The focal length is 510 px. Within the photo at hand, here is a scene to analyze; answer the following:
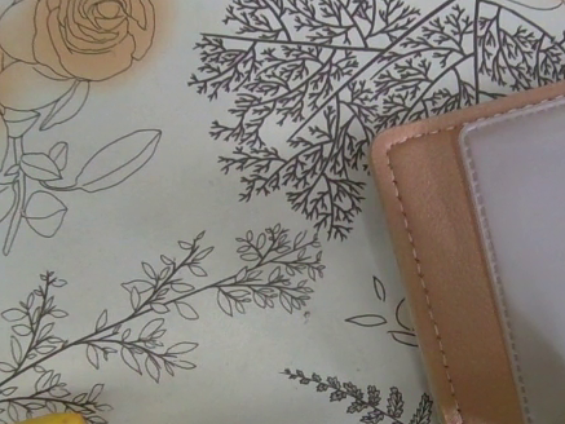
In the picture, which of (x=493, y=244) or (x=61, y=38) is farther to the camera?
(x=61, y=38)

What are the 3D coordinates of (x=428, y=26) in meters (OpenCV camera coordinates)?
(0.030, -0.038, 0.102)

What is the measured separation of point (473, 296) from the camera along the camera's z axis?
92 mm

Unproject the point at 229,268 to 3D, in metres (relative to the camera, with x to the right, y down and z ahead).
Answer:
(-0.011, 0.011, 0.103)

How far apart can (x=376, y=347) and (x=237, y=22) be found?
0.237 feet

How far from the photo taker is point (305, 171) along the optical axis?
0.10 meters

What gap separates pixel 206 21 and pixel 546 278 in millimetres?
85

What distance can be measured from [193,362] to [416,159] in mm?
60

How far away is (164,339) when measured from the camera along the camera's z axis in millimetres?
103

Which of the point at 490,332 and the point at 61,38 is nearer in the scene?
the point at 490,332

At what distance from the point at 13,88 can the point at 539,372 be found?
0.12 meters

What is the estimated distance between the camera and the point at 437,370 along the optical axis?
3.66 inches

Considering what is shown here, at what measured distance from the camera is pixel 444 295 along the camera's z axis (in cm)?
9.3

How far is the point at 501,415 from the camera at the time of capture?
9.0 cm

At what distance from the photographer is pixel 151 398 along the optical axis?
4.03 inches

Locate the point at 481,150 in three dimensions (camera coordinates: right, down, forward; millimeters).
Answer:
(38, -12, 93)

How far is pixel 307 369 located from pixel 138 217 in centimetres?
4.6

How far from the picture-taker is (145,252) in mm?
106

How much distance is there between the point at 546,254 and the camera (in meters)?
0.09

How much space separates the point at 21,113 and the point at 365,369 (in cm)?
8.9
